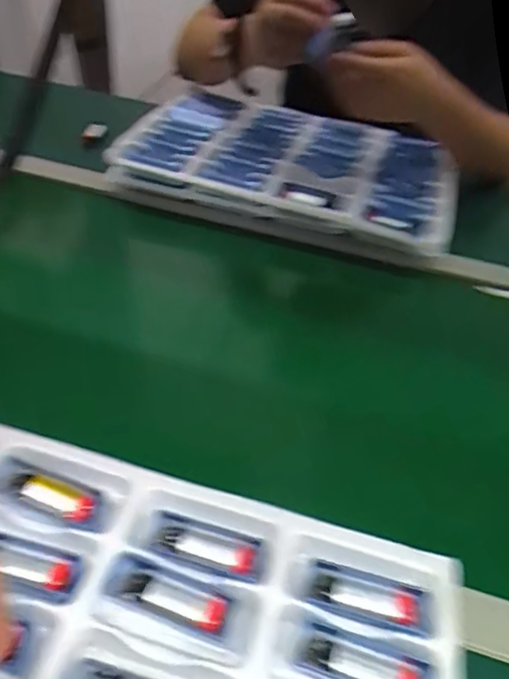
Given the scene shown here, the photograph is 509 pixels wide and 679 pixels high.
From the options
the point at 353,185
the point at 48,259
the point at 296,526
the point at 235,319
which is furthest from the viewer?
the point at 48,259

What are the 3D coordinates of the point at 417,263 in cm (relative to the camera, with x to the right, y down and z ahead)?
(20.7, -9.7, 67.5)

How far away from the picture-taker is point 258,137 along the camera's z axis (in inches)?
30.73

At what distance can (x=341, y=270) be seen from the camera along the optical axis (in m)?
0.716

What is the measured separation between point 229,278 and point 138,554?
47.1cm

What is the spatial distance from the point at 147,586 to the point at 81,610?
41mm

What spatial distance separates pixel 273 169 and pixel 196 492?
0.495m

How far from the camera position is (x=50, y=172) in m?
0.742

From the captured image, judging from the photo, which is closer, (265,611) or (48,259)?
(265,611)

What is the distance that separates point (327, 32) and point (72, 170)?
1.294ft

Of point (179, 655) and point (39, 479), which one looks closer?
point (179, 655)

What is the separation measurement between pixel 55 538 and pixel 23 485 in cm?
4.9

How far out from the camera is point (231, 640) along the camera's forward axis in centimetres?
32.3

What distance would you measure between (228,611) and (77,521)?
121 millimetres

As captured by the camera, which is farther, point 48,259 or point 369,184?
point 48,259

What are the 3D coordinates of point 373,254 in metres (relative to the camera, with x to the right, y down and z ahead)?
(0.155, -0.111, 0.691)

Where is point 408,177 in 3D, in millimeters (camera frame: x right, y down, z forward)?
(213, -225, 739)

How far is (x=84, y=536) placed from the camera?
35.9cm

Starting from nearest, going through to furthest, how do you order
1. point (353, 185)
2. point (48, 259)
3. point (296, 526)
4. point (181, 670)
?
point (181, 670) → point (296, 526) → point (353, 185) → point (48, 259)

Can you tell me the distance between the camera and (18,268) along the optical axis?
2.875 ft

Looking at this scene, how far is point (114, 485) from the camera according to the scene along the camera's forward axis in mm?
391

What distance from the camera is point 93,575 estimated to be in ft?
1.112

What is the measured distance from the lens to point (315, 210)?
2.195 feet
